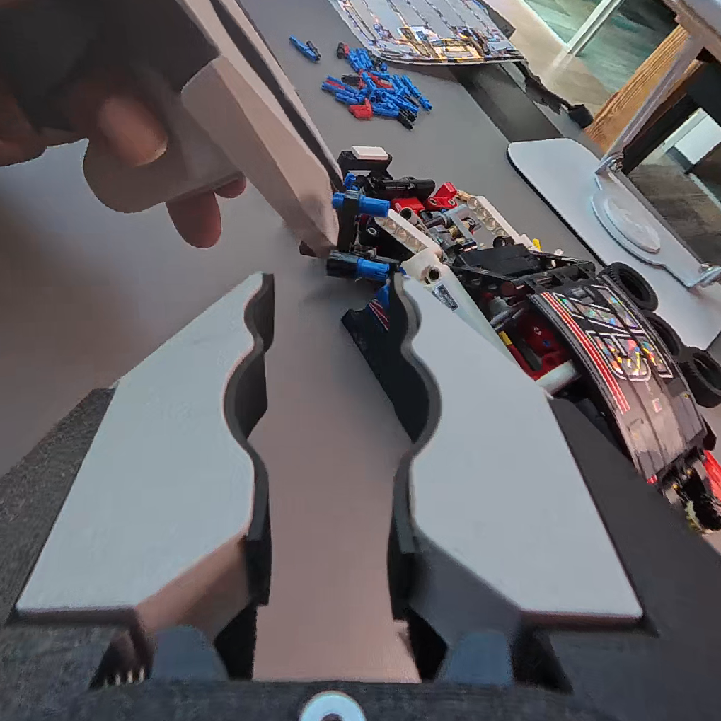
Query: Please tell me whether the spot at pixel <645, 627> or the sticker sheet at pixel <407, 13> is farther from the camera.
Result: the sticker sheet at pixel <407, 13>
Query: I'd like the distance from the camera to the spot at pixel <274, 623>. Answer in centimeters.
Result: 18.0 centimeters
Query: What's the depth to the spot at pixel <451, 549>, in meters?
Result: 0.071 meters
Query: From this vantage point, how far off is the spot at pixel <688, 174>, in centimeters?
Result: 354.3 centimeters
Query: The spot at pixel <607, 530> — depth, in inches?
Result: 2.9 inches
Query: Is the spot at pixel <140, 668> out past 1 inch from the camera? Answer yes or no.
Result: yes
